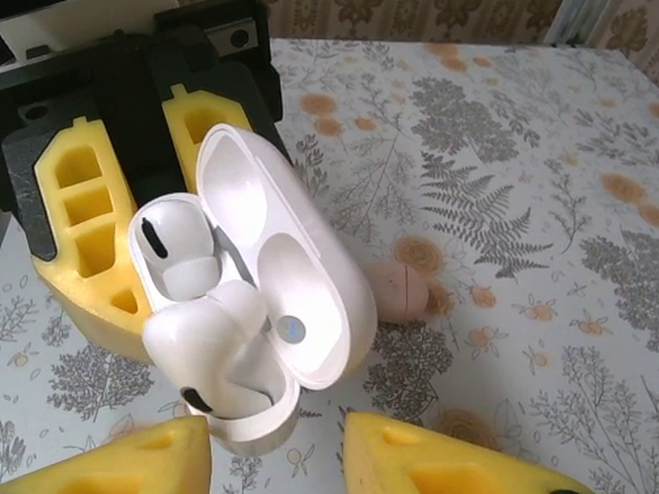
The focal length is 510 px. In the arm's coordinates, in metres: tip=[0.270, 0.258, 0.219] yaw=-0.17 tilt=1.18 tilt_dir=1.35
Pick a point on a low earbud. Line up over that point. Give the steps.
Low earbud: pixel (170, 257)
Going straight down, the gripper lands at: (278, 438)
Offset right in the image ≈ -0.023 m
Offset up in the image ≈ 0.033 m
Image right, in the arm's axes = (cos(yaw), sin(yaw)) = (cos(-0.17), sin(-0.17)) = (0.986, -0.169)
Image up, in the arm's axes = (-sin(yaw), cos(yaw)) = (0.169, 0.986)
Move = offset right * image right + offset up * image up = -0.023 * (0.986, -0.169) + 0.033 * (0.169, 0.986) = (-0.017, 0.036) m
Target = tip + move = (0.270, 0.258) + (-0.017, 0.036) = (0.253, 0.294) m
Distance to move = sqrt((-0.017)^2 + 0.036^2) = 0.040 m
Already lined up (within 0.02 m)? 0.040 >= 0.02, so no
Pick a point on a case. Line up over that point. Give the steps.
Case: pixel (308, 308)
Going straight down, the gripper lands at: (278, 438)
Offset right in the image ≈ 0.003 m
Offset up in the image ≈ 0.017 m
Image right, in the arm's axes = (cos(yaw), sin(yaw)) = (cos(-0.17), sin(-0.17)) = (0.986, -0.169)
Image up, in the arm's axes = (-sin(yaw), cos(yaw)) = (0.169, 0.986)
Move = offset right * image right + offset up * image up = 0.003 * (0.986, -0.169) + 0.017 * (0.169, 0.986) = (0.006, 0.016) m
Target = tip + move = (0.270, 0.258) + (0.006, 0.016) = (0.276, 0.274) m
Distance to move = sqrt(0.006^2 + 0.016^2) = 0.017 m
Already lined up (within 0.02 m)? 0.017 < 0.02, so yes
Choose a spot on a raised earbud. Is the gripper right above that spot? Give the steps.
Raised earbud: pixel (211, 349)
Going straight down, the gripper lands at: (278, 438)
Offset right in the image ≈ -0.014 m
Offset up in the image ≈ 0.010 m
Image right, in the arm's axes = (cos(yaw), sin(yaw)) = (cos(-0.17), sin(-0.17)) = (0.986, -0.169)
Image up, in the arm's axes = (-sin(yaw), cos(yaw)) = (0.169, 0.986)
Move = offset right * image right + offset up * image up = -0.014 * (0.986, -0.169) + 0.010 * (0.169, 0.986) = (-0.012, 0.012) m
Target = tip + move = (0.270, 0.258) + (-0.012, 0.012) = (0.258, 0.270) m
Distance to move = sqrt((-0.012)^2 + 0.012^2) = 0.017 m
Lined up (within 0.02 m)? 0.017 < 0.02, so yes
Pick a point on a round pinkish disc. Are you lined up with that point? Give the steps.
Round pinkish disc: pixel (398, 291)
Going straight down, the gripper lands at: (278, 438)
Offset right in the image ≈ 0.107 m
Offset up in the image ≈ 0.177 m
Image right, in the arm's axes = (cos(yaw), sin(yaw)) = (cos(-0.17), sin(-0.17)) = (0.986, -0.169)
Image up, in the arm's axes = (-sin(yaw), cos(yaw)) = (0.169, 0.986)
Move = offset right * image right + offset up * image up = 0.107 * (0.986, -0.169) + 0.177 * (0.169, 0.986) = (0.135, 0.156) m
Target = tip + move = (0.270, 0.258) + (0.135, 0.156) = (0.405, 0.414) m
Distance to move = sqrt(0.135^2 + 0.156^2) = 0.206 m
Lined up (within 0.02 m)? 0.206 >= 0.02, so no
